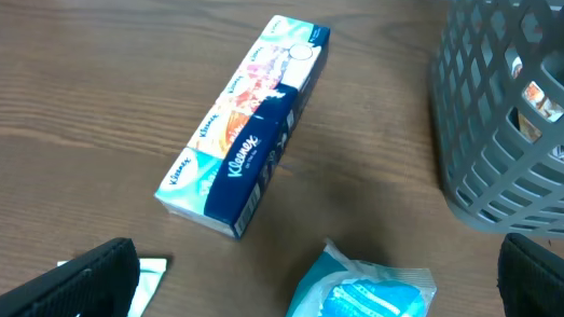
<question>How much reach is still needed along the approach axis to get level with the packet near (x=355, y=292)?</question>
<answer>Only counting the approach direction, the packet near (x=355, y=292) is forward of the fingertip plane by 10.0 centimetres.</answer>
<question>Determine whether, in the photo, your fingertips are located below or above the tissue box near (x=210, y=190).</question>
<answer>In the photo, the fingertips are below the tissue box near (x=210, y=190).</answer>
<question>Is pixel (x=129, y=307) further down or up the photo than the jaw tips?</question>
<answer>Pixel (x=129, y=307) is further down in the photo.</answer>
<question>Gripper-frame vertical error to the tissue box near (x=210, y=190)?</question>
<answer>In the gripper's own frame, the vertical correction needed to align with the tissue box near (x=210, y=190) is 10.1 centimetres down.</answer>
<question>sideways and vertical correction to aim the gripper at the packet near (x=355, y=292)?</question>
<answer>You point straight at the packet near (x=355, y=292) after moving 3.7 centimetres to the right and 13.3 centimetres down.</answer>
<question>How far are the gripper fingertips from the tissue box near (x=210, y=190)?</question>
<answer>From the fingertips, the distance to the tissue box near (x=210, y=190) comes to 21.9 centimetres.</answer>
